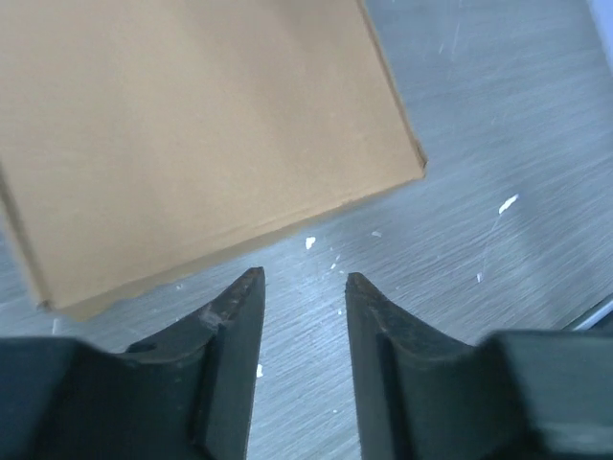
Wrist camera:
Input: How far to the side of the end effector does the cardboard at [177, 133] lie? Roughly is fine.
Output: 0.07m to the left
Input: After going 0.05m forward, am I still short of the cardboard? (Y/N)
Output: Y
